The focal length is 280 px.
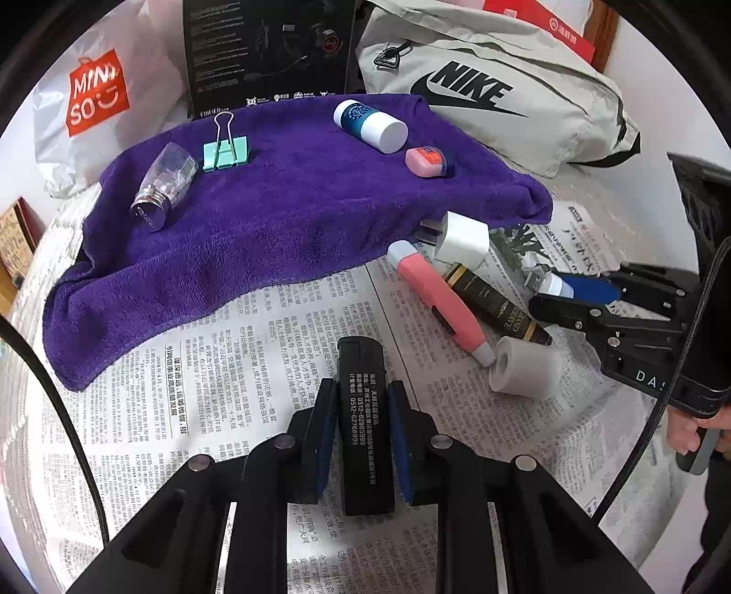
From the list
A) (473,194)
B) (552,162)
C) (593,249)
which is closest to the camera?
(473,194)

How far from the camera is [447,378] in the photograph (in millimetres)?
135

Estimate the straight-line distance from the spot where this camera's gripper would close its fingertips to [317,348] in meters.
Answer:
0.029

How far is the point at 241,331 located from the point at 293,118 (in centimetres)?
23.7

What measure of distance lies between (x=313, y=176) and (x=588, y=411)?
9.96 inches

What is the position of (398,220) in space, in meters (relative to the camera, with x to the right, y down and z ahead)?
(0.021, -0.054, 0.151)

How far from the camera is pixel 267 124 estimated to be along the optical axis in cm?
22.7

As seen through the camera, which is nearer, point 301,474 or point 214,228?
point 301,474

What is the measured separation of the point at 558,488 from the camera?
0.168 ft

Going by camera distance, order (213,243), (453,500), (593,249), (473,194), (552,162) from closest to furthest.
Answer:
(453,500)
(213,243)
(473,194)
(593,249)
(552,162)

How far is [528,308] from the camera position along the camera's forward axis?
0.160 metres

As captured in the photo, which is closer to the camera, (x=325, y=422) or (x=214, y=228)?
(x=325, y=422)

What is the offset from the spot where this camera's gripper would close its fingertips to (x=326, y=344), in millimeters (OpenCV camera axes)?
(-17, -21, 7)

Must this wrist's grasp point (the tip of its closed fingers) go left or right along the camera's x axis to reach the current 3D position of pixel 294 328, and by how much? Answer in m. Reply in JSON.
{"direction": "left", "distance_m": 0.033}

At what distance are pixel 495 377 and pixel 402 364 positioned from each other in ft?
0.163

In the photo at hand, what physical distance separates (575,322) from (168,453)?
22.7 centimetres

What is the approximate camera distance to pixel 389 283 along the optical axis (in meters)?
0.160

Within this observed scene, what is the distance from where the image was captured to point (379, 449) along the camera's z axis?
0.334 feet

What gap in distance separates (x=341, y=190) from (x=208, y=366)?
0.150 meters

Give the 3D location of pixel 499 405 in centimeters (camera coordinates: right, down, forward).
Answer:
(7.2, 4.6, 12.8)

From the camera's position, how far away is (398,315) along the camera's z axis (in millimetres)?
150

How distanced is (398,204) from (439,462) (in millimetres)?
125

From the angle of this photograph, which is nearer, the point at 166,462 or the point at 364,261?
the point at 166,462

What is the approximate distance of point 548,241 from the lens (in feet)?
0.658

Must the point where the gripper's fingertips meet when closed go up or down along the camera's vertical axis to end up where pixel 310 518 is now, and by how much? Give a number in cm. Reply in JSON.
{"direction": "down", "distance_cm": 4.9}

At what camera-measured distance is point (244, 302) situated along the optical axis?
0.144 metres

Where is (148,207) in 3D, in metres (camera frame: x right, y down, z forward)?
(-0.144, -0.075, 0.139)
